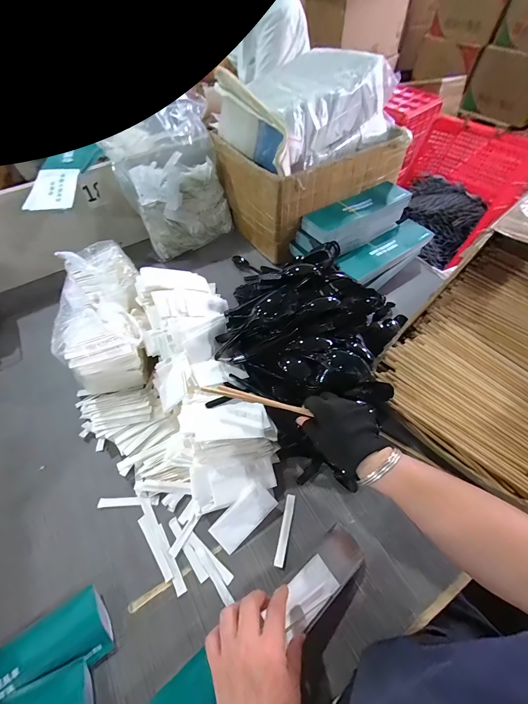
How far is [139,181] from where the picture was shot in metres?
0.669

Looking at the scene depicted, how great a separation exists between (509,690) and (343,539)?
238 millimetres

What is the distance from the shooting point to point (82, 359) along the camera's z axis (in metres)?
0.451

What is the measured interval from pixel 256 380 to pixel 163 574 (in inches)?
11.55

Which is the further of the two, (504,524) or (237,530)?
(237,530)

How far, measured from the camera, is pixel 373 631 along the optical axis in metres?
0.361

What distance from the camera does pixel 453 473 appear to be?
45.5cm

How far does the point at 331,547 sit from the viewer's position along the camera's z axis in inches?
16.24

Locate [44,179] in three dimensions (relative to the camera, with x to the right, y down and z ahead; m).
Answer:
(-0.458, -0.358, 0.610)

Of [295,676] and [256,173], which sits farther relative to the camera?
[256,173]

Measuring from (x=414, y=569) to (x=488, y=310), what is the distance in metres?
0.414

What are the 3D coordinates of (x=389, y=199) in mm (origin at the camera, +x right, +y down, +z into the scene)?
(309, -374, 721)

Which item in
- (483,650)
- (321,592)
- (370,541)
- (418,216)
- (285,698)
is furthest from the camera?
(418,216)

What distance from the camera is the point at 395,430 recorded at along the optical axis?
19.62 inches

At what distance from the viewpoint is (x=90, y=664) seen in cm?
34.7

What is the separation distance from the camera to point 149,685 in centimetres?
34.3

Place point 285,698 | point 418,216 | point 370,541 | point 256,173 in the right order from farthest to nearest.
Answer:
point 418,216 → point 256,173 → point 370,541 → point 285,698

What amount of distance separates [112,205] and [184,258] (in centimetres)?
20.3

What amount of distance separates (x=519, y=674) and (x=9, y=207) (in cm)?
99.0

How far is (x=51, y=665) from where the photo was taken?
346mm

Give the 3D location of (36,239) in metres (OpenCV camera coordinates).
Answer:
(-0.528, -0.262, 0.680)

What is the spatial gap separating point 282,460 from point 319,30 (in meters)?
1.962

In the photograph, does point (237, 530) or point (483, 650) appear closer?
point (483, 650)
